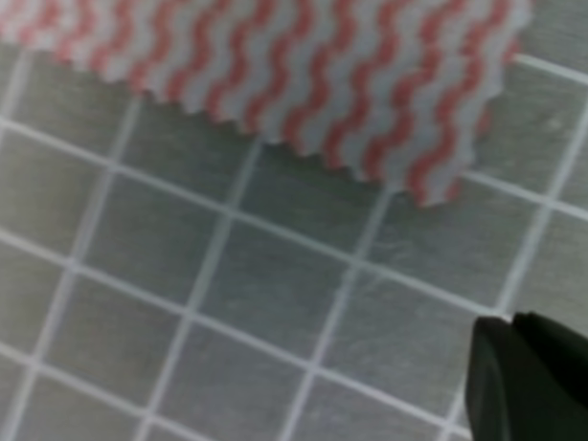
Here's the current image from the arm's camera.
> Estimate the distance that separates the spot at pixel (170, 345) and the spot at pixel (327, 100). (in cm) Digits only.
10.5
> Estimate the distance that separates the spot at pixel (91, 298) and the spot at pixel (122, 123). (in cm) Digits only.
6.6
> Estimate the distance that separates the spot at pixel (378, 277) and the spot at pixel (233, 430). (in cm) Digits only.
7.7
